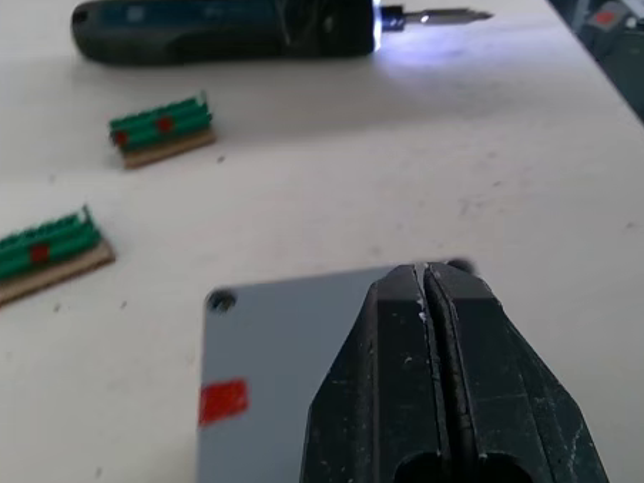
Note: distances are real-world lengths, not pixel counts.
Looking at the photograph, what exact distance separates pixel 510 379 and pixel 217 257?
7.15 inches

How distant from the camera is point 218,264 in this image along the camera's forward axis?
0.757 ft

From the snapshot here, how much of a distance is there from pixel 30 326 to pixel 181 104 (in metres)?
0.125

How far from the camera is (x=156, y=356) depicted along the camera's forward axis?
0.202 meters

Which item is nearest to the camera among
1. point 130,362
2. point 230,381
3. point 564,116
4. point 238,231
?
point 230,381

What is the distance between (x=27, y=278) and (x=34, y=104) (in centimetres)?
13.8

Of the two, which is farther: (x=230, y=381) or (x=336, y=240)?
(x=336, y=240)

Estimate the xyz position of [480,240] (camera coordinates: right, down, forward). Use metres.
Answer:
(0.066, -0.001, 0.228)

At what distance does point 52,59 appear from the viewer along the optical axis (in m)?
0.357

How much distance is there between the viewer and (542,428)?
0.060 meters

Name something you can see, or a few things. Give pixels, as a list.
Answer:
- flat grey lid (281,366)

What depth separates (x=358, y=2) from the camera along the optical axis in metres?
0.309

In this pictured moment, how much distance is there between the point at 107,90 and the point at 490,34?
234mm

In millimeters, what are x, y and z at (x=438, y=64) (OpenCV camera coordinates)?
(69, -104, 325)

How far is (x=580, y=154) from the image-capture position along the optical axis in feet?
0.859

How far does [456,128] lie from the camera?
28.2 cm

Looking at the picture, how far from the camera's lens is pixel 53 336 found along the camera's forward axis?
213 mm

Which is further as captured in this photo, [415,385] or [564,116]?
[564,116]
